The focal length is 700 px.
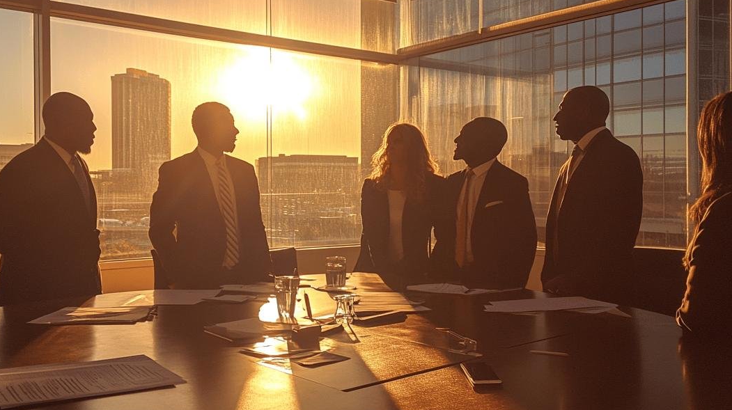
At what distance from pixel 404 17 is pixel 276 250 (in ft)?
13.0

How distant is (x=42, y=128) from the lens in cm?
503

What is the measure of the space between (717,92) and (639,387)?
12.9 ft

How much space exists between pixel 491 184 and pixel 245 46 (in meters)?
3.16

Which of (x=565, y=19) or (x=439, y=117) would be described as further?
(x=439, y=117)

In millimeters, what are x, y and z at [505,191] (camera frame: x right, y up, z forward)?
(736, 71, 3738)

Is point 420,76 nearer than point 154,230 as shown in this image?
No

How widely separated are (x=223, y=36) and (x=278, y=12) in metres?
0.64

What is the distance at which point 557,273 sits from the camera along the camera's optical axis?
3.50m

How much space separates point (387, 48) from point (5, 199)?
4799mm

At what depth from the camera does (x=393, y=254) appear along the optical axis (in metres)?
3.76

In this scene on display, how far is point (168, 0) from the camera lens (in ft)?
18.5

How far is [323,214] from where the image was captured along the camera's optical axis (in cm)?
669

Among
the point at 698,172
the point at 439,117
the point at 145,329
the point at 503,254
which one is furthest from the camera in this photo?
the point at 439,117

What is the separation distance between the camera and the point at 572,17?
562 cm

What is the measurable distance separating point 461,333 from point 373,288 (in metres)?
0.90

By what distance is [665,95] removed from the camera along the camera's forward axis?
5115 mm

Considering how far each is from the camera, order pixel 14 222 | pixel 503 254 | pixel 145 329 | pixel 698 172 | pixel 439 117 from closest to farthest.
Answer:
pixel 145 329 → pixel 14 222 → pixel 503 254 → pixel 698 172 → pixel 439 117

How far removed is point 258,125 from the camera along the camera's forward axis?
6.18 m

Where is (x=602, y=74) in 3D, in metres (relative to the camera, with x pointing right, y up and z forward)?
(1.83, 1.02, 5.51)

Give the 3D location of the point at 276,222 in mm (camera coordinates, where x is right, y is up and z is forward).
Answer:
(-807, -156, 6331)

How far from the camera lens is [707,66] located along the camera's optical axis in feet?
15.9

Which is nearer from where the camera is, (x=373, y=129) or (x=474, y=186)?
(x=474, y=186)
